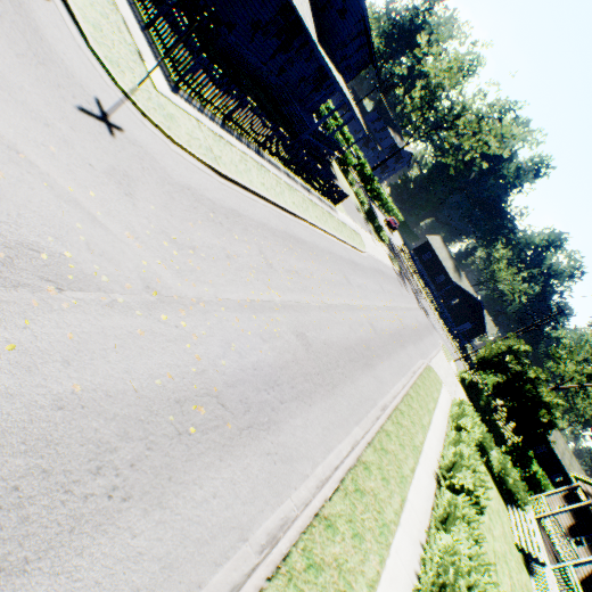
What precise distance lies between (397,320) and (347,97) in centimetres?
1447

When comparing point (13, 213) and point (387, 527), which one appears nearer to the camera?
point (13, 213)

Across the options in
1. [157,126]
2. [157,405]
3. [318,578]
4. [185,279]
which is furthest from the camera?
[157,126]

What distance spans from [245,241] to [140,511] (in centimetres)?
740

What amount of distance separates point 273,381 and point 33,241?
4.78 m

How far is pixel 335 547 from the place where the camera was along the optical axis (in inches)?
248

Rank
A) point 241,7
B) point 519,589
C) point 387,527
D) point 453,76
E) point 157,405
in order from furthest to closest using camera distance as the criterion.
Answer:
point 453,76, point 241,7, point 519,589, point 387,527, point 157,405

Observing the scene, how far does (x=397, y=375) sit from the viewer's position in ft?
54.7

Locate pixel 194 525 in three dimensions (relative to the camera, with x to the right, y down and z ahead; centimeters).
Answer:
(-128, 291, 451)

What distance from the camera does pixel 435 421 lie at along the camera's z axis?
57.7 feet

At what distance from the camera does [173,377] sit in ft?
18.2

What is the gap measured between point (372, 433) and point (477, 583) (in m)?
4.17

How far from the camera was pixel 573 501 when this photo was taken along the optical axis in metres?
29.4

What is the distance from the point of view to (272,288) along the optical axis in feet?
33.4

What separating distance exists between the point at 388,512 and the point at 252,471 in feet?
15.8

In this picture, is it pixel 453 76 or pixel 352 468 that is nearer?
pixel 352 468

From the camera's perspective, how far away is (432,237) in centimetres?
6969

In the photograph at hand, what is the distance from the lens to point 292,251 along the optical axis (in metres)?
13.3

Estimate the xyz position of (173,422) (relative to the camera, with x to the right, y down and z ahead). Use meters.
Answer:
(-1.71, 1.79, 5.10)

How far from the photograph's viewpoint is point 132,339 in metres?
5.31

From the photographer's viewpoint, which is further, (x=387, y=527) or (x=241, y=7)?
(x=241, y=7)

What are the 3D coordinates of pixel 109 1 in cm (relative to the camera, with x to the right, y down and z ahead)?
(-523, -829, 1109)

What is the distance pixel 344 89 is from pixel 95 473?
25411mm
